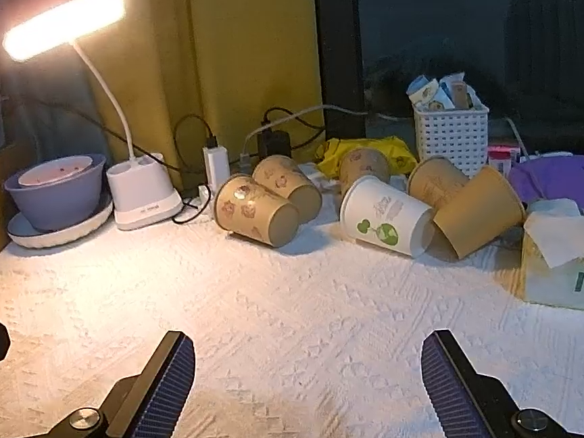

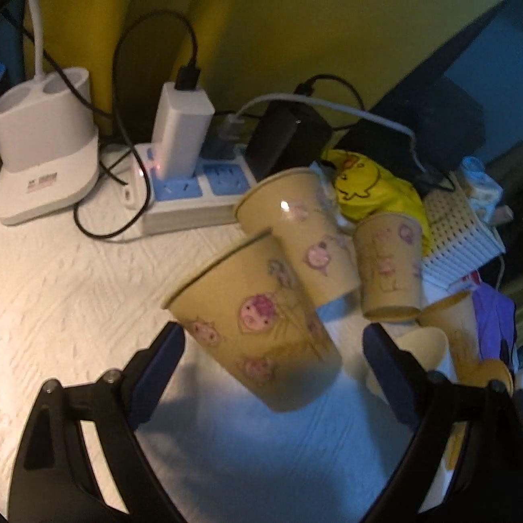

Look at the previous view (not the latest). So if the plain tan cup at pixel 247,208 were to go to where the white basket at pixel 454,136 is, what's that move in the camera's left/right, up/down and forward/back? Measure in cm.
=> right 26.0, up 10.1 and forward 6.9
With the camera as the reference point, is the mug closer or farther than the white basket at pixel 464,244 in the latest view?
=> closer
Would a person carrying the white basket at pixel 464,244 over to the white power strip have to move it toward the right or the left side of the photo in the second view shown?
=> left
